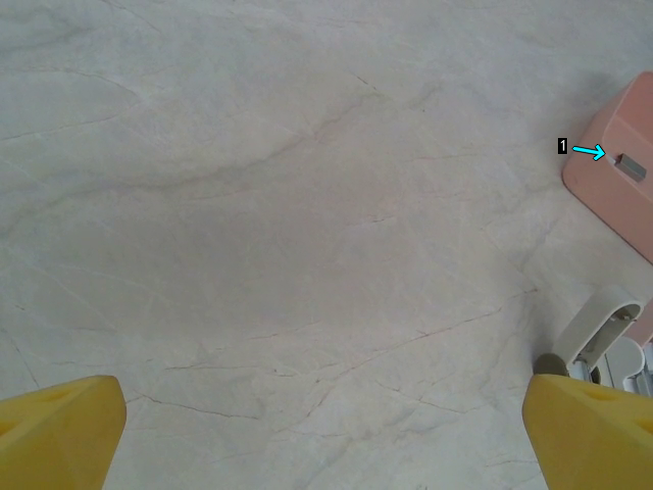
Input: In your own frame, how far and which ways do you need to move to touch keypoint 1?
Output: Right 206 millimeters; up 6 millimeters; forward 222 millimeters
